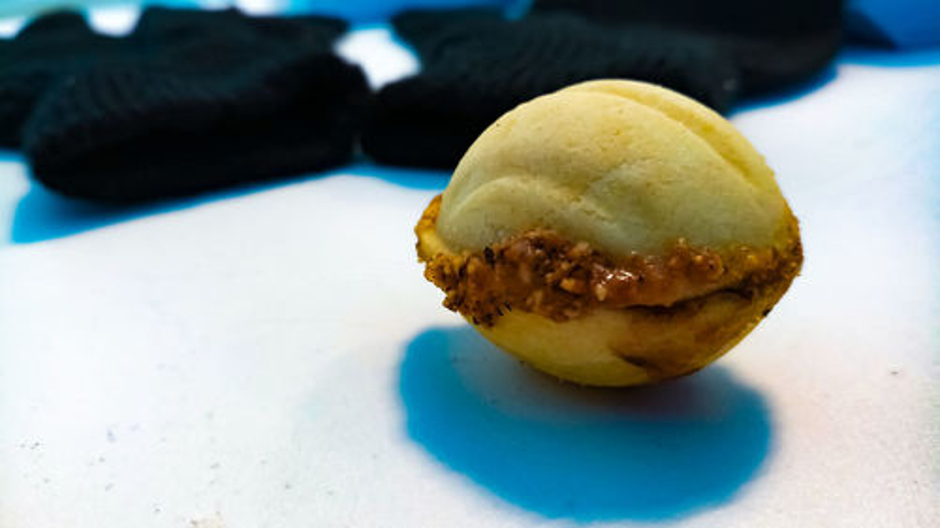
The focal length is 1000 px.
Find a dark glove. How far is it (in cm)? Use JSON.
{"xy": [521, 74], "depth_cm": 24.1}
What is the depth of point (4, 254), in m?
0.195
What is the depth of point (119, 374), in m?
0.151
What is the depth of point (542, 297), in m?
0.125
